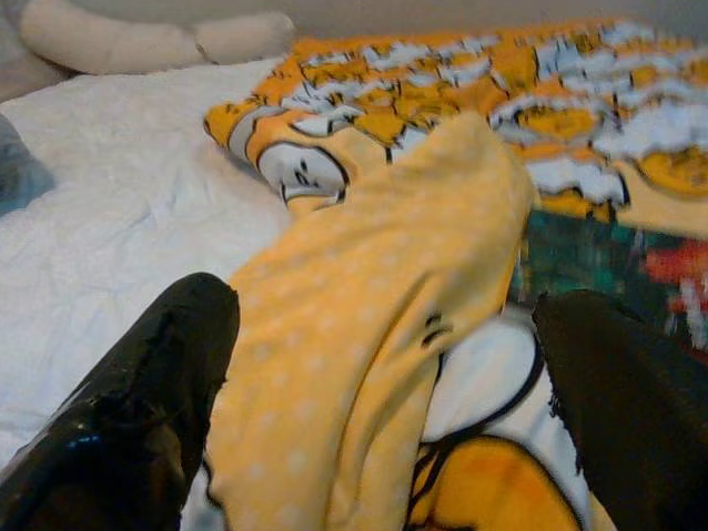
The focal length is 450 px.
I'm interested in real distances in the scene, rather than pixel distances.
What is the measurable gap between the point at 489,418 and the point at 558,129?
17.87 inches

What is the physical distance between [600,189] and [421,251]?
229 mm

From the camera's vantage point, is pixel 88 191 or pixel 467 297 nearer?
pixel 467 297

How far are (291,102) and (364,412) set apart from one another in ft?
2.189

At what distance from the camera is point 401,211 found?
0.358 metres

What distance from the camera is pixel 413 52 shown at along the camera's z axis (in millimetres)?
966

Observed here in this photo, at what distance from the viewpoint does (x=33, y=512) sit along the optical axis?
4.9 cm

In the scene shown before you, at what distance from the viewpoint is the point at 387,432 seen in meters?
0.251

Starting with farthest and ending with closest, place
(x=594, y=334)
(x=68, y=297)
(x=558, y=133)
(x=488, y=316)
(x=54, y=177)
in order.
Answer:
(x=54, y=177) → (x=558, y=133) → (x=68, y=297) → (x=488, y=316) → (x=594, y=334)

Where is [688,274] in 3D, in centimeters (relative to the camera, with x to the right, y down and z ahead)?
(23.3, 0.6, 31.6)

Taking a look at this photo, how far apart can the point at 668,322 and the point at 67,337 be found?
0.442m

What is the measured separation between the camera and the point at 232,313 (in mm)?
100

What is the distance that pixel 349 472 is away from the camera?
24.4 cm

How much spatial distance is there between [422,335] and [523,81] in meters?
0.606

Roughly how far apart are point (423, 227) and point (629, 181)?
0.790ft

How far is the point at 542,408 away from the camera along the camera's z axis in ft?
0.790

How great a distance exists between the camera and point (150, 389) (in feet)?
0.204

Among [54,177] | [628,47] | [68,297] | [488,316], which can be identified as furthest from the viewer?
[628,47]

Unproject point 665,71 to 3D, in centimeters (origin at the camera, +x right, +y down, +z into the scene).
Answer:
(48.6, -30.3, 70.6)

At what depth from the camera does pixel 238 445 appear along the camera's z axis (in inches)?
10.34

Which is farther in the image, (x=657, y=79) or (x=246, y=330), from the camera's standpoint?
(x=657, y=79)

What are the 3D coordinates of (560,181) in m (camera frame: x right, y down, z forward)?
(0.205, -0.083, 0.448)

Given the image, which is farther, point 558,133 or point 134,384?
point 558,133
